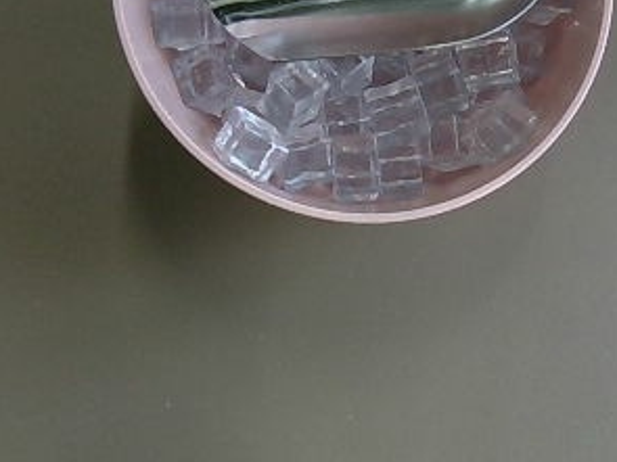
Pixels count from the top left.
Prompt: Report the depth value at the point at (281,130). Use inches. Number only.
Response: 16

Prompt: What's the straight distance from the point at (245,24) over to the point at (162,80), in inches? Number only.
Response: 2

Prompt: How far into the scene is the point at (555,314), counting from the camera, in inches? Number only.
Response: 18

Prompt: I need to know if the point at (245,24) is closer than 30 inches to the camera. Yes or no?
Response: yes

Prompt: What is the depth value of the point at (553,7), in inches? Number only.
Response: 16

Prompt: Depth reading at the point at (162,80), in inches? Number only.
Response: 15

Prompt: i need the depth for the point at (540,59)
Use inches. Number only.
Response: 16

Prompt: I'd like to know the distance between the point at (553,7) and the point at (281,130). Use inches. Number only.
Response: 5

